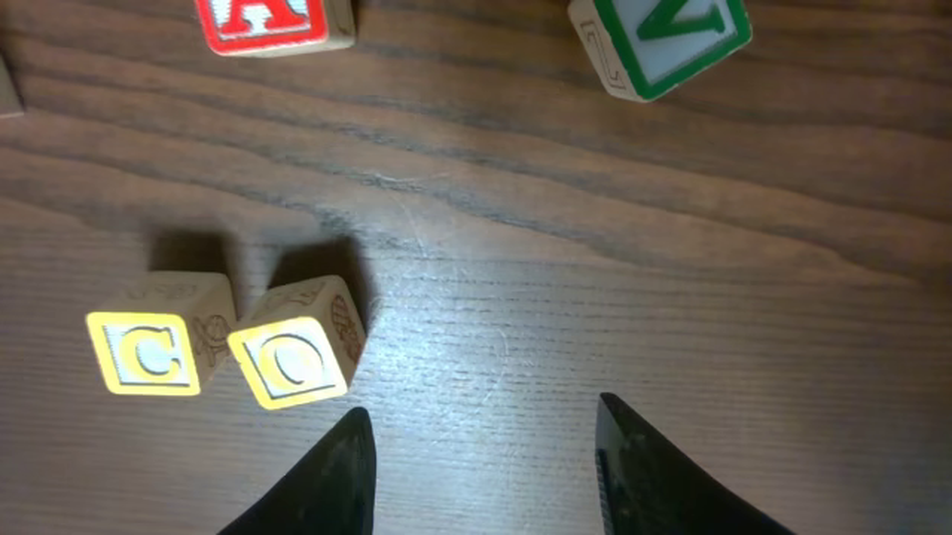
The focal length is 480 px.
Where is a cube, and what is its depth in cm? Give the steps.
Pixel: (265, 28)
Edges: (203, 28), (354, 28)
Apparent size = 354 − 203 = 151 px
True size ≈ 3.7 cm
Depth = focal length × true size / apparent size = 480 × 3.7 / 151 = 11.8 cm
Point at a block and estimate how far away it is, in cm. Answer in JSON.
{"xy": [159, 327], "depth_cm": 14.3}
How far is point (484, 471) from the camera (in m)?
0.204
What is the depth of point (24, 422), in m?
0.196
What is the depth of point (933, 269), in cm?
16.7
